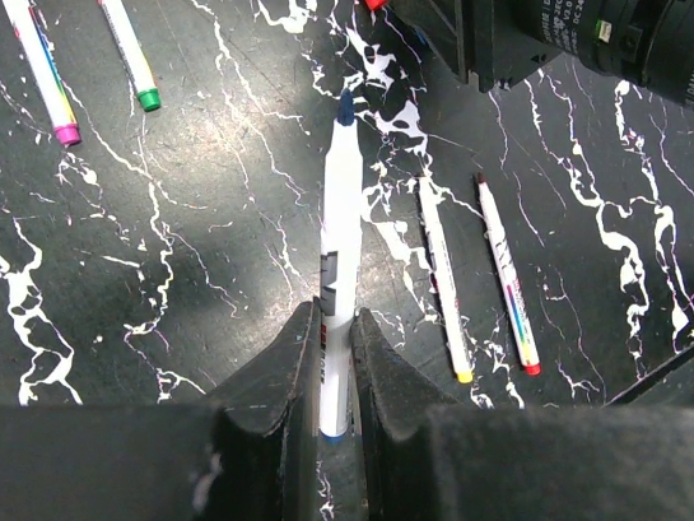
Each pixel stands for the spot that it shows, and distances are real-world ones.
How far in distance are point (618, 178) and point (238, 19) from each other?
10.41 inches

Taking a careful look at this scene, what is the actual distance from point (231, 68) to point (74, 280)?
5.28 inches

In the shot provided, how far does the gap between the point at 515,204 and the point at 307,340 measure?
0.240 meters

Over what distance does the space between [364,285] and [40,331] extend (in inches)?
6.69

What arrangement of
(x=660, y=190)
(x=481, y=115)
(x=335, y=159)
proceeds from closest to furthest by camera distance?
(x=335, y=159), (x=481, y=115), (x=660, y=190)

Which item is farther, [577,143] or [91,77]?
[577,143]

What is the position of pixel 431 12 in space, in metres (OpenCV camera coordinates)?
(0.042, -0.123, 0.244)

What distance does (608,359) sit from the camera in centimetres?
35.1

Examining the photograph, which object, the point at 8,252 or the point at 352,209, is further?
the point at 8,252

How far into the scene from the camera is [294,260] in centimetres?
27.8

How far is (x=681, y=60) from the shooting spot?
144 millimetres

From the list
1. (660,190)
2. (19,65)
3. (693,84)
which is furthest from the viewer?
(660,190)

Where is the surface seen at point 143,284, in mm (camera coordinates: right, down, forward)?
(-105, 12, 256)

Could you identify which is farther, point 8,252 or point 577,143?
point 577,143

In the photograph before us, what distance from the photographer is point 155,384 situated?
262 millimetres

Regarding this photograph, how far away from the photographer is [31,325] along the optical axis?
9.52 inches

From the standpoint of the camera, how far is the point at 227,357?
27.2 centimetres

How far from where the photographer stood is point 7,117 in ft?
0.755

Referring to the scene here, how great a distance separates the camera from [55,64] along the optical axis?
0.234 meters

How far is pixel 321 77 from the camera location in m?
0.272

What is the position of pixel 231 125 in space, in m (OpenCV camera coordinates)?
(-0.061, -0.071, 0.261)

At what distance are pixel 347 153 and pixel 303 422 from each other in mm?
55

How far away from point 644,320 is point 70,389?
37.0 centimetres
